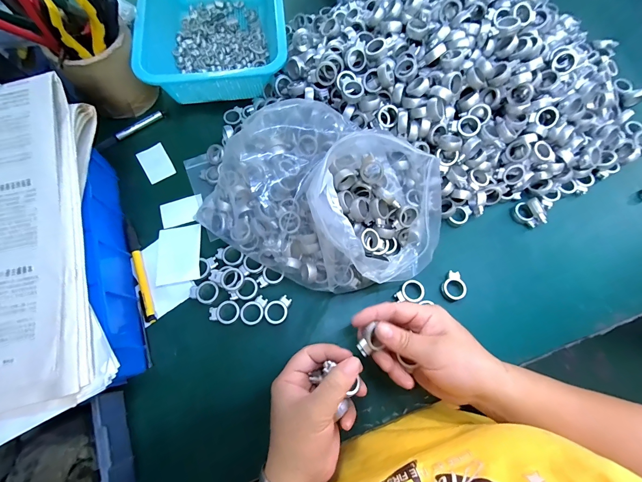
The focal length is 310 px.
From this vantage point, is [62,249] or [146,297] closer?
[62,249]

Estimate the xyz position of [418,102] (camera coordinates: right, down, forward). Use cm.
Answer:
(11.4, -16.1, 35.7)

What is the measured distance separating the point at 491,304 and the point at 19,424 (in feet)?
1.493

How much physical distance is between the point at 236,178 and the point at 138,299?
179 mm

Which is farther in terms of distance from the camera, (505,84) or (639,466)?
(505,84)

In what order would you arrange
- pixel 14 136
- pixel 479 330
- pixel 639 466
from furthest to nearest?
pixel 479 330 > pixel 14 136 > pixel 639 466

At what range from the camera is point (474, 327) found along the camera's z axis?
34.8cm

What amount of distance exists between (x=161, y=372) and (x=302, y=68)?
1.277 feet

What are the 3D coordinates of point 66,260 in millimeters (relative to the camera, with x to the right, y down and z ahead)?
(-210, 16, 253)

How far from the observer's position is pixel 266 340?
34.2cm

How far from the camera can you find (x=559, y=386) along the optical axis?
0.263m

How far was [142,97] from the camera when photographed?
429mm

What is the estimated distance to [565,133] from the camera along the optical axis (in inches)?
14.92

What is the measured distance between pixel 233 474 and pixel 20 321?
236mm

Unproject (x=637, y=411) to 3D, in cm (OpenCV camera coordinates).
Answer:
(26.3, 14.2, 25.4)

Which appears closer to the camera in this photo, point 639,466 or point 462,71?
point 639,466

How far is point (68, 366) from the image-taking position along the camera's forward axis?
234 millimetres

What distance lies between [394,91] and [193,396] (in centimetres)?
41.5

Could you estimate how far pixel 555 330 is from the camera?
0.348 m

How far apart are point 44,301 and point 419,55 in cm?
45.9

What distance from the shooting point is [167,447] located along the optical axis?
311 mm

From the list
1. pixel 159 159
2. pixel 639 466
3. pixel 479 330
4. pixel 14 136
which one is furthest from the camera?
pixel 159 159

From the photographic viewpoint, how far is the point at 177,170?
1.364ft
